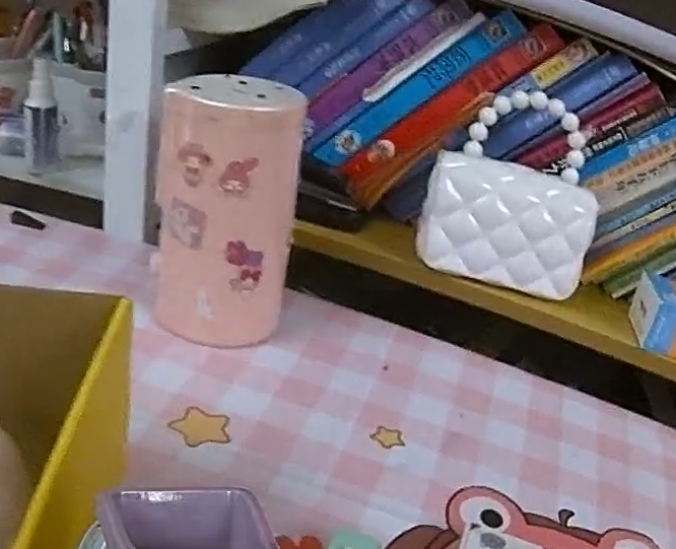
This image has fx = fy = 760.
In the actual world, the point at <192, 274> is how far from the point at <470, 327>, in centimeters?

23.6

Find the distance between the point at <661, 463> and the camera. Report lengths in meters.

0.477

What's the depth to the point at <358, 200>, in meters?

0.604

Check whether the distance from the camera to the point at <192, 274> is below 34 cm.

no

